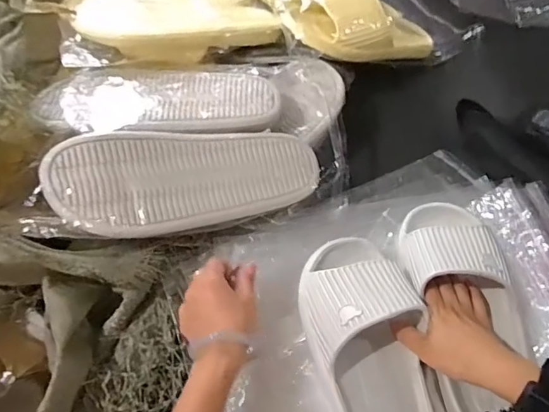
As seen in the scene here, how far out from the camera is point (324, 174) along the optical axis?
1.916ft

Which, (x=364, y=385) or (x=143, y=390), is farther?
(x=143, y=390)

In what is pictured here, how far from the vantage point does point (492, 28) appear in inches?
30.84

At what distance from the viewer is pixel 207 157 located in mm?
570

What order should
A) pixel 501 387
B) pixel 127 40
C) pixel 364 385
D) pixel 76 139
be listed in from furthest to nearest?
pixel 127 40
pixel 76 139
pixel 364 385
pixel 501 387

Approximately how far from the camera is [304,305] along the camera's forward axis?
0.487 meters

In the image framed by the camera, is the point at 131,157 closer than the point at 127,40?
Yes

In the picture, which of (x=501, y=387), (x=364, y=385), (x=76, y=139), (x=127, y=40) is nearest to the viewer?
(x=501, y=387)

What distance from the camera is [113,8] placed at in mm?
696

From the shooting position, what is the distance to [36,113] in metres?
0.592

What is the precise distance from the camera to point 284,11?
69.9cm

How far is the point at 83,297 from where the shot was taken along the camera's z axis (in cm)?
52.1

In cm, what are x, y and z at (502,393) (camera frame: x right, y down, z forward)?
(19.5, 16.0, 36.9)

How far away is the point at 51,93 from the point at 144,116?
0.389ft

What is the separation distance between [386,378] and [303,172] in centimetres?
25.9

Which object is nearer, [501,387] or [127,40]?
[501,387]

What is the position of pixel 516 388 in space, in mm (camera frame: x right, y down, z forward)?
(203, 152, 361)

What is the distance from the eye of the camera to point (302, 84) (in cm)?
65.2

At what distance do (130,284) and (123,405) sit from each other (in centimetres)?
12.1

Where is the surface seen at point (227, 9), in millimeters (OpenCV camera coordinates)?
(-58, -267, 713)

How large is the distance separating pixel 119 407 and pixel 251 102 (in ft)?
1.222

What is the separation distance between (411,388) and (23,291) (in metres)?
0.490

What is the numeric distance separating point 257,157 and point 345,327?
237 mm
